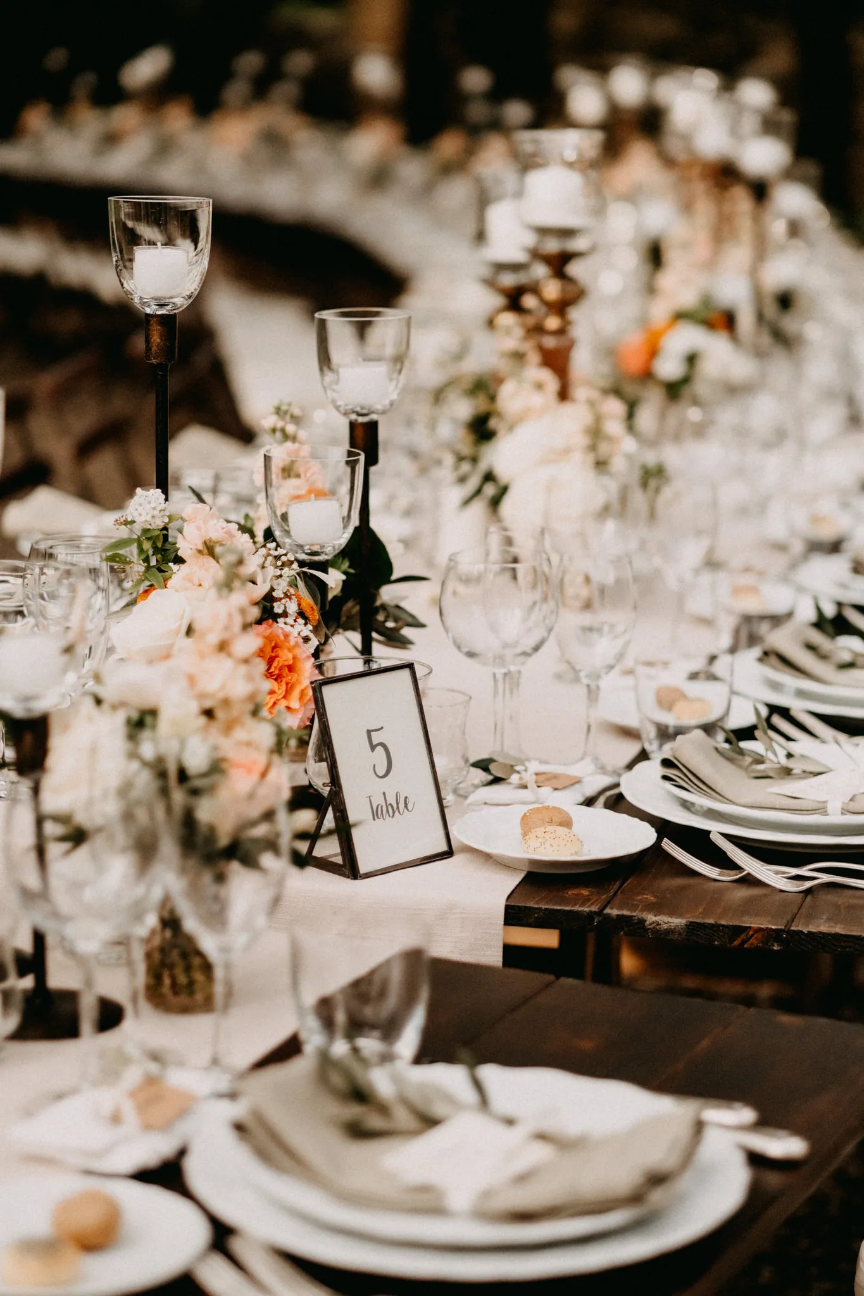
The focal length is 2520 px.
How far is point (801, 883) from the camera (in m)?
1.928
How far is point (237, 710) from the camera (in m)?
1.626
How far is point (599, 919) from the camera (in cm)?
187.8
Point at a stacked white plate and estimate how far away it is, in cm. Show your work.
Pixel: (464, 1234)
Opposite edges: (211, 1210), (747, 1187)
Size in pixels = √((747 - 211)² + (1210 - 1187)²) = 536 px
True size ≈ 27.4 cm
Depth = focal length × true size / size in pixels = 2520 × 27.4 / 536 = 128.8 cm
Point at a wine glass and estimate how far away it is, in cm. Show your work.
Pixel: (228, 872)
Opposite edges: (215, 1090), (236, 769)
Size in pixels = √((236 - 215)² + (1090 - 769)²) = 322 px
True size ≈ 18.1 cm
Depth = focal length × true size / size in pixels = 2520 × 18.1 / 322 = 141.7 cm
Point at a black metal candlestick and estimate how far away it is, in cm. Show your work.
Pixel: (42, 998)
Opposite edges: (26, 721), (60, 1037)
Size in pixels = √((60 - 26)² + (1037 - 721)²) = 318 px
True size ≈ 20.6 cm
Depth = focal length × true size / size in pixels = 2520 × 20.6 / 318 = 163.2 cm
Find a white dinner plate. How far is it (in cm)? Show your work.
Pixel: (568, 1258)
Opposite edges: (221, 1220), (738, 1208)
Size in pixels = √((738 - 221)² + (1220 - 1208)²) = 517 px
True size ≈ 26.4 cm
Depth = focal length × true size / size in pixels = 2520 × 26.4 / 517 = 128.7 cm
